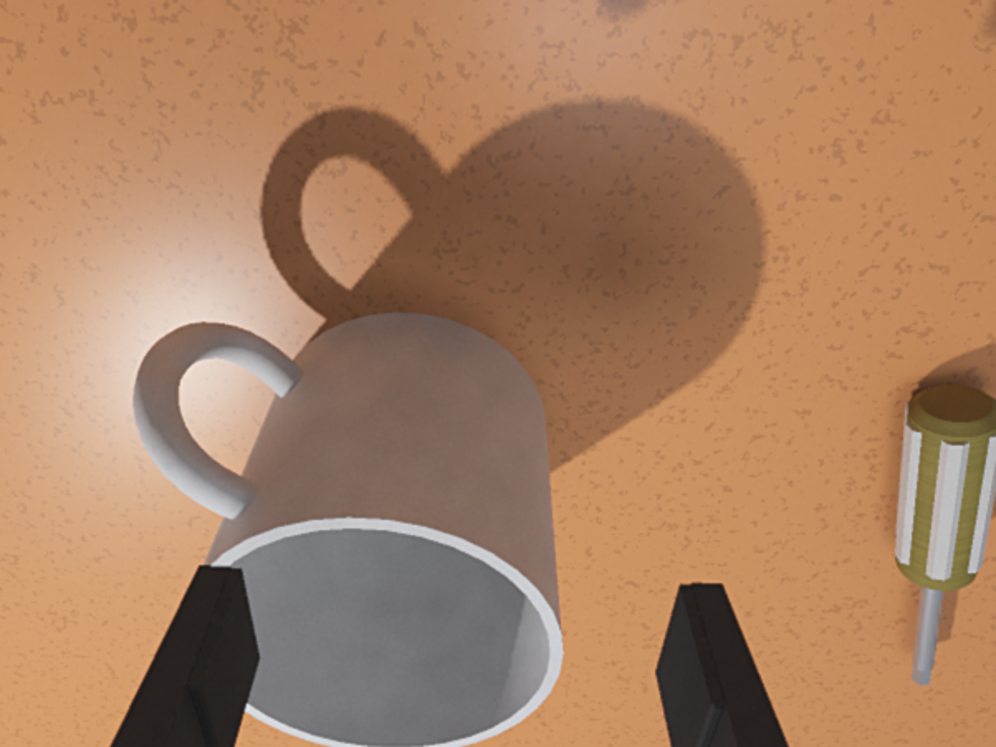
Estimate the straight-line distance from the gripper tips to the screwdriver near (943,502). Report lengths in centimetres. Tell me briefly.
17.7 centimeters away.

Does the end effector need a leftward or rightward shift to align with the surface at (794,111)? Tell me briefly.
Easy: right.

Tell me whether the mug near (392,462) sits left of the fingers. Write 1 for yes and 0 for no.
1

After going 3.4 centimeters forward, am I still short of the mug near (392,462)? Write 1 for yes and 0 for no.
1

